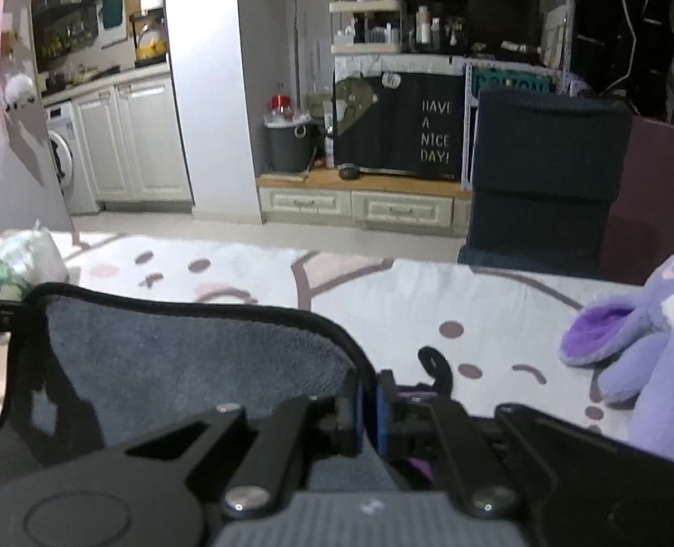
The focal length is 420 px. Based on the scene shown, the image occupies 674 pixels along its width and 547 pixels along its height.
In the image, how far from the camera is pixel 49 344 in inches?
8.91

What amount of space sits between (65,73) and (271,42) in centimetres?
199.5

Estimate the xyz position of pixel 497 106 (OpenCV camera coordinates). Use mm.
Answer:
(343, -369, 806)

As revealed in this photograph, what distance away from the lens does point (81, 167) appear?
2399 millimetres

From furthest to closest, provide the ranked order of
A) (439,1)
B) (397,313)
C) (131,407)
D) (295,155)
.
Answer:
(295,155)
(439,1)
(397,313)
(131,407)

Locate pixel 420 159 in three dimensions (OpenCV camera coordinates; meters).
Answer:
(0.388, -0.536, 1.872)

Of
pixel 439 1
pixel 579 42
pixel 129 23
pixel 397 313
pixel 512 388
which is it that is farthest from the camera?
pixel 129 23

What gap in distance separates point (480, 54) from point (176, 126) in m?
1.610

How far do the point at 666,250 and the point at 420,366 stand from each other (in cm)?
174.7

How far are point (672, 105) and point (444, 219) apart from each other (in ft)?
4.059

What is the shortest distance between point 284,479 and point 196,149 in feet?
7.503

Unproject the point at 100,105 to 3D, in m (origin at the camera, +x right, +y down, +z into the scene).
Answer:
(-1.478, -1.036, 2.113)

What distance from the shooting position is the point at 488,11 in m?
1.665

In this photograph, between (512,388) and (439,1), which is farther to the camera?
(439,1)

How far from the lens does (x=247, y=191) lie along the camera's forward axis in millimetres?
2156

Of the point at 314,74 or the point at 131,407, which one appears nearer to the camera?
the point at 131,407

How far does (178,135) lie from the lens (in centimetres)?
210.4

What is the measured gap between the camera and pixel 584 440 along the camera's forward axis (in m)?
0.066

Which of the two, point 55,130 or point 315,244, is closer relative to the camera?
point 315,244

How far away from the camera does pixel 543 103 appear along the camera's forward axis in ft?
2.576

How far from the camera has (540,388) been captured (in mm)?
257

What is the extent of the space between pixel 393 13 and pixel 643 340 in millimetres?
1837

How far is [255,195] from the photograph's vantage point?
7.077ft
